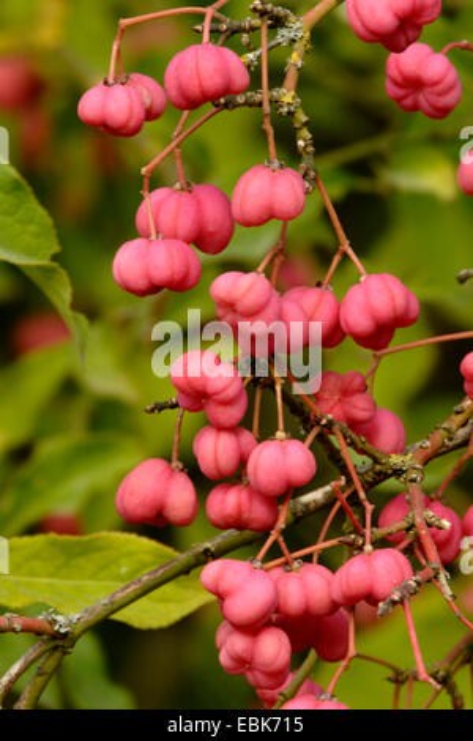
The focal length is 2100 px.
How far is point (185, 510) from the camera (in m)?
0.299
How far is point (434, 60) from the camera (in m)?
0.303
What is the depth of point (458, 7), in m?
0.430
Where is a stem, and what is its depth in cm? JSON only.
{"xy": [267, 93], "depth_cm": 28.2}
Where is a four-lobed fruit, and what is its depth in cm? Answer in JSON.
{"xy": [189, 216], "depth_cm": 28.8}
